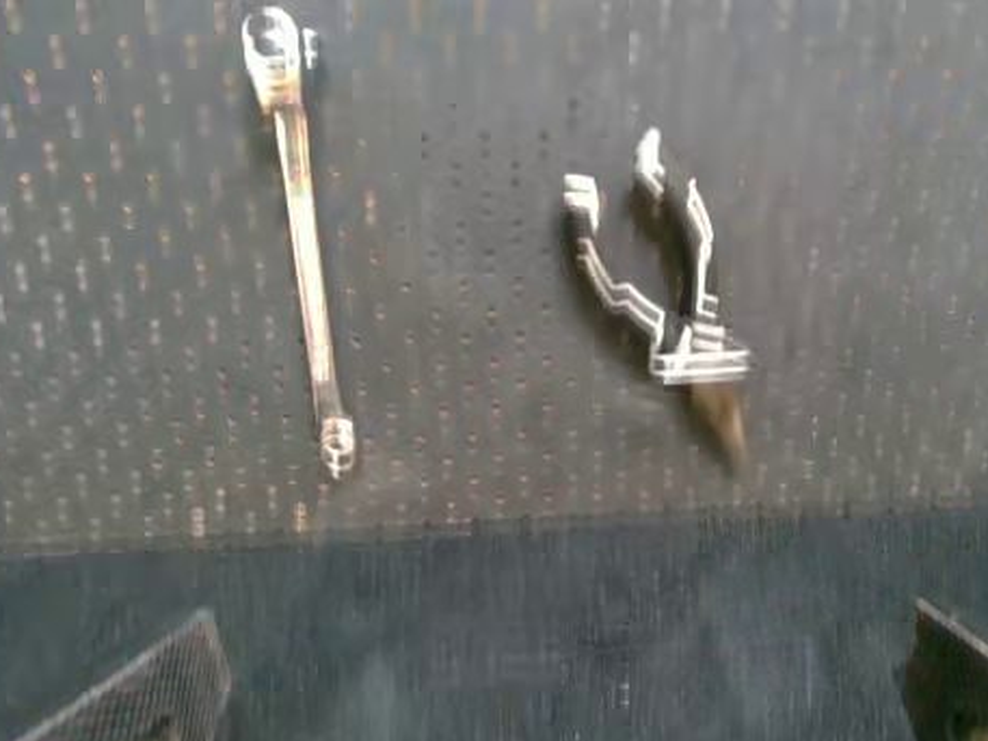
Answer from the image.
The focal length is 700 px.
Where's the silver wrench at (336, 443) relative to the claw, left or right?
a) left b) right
a)
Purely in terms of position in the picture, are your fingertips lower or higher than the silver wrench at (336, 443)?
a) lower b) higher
a)
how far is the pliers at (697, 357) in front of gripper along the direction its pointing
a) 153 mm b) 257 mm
b)
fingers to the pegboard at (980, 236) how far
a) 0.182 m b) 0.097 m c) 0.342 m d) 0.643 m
c)
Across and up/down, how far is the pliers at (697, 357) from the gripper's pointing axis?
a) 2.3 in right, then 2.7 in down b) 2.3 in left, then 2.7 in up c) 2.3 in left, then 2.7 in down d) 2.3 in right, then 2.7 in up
a)
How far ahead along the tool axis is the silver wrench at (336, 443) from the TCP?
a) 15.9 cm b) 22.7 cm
b)
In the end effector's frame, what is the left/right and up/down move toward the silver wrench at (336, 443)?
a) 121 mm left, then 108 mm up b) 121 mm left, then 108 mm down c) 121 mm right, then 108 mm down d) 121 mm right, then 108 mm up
b)
